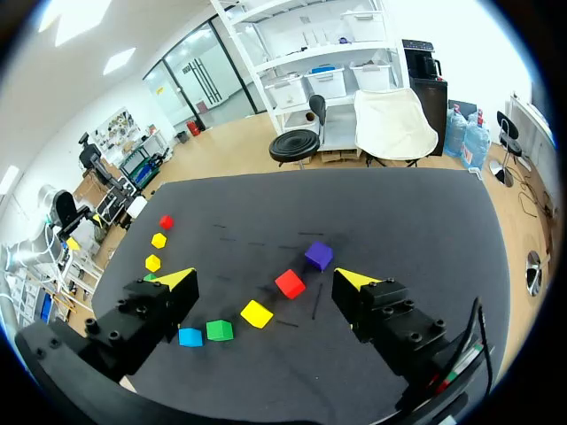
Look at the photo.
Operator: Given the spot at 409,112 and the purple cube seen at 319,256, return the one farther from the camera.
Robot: the spot at 409,112
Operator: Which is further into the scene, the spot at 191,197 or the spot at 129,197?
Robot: the spot at 129,197
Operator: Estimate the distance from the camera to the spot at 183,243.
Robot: 440 mm
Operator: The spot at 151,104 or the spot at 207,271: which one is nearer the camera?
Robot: the spot at 207,271
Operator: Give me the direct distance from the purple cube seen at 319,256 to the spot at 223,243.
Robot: 219 mm
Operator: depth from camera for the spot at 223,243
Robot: 393 mm
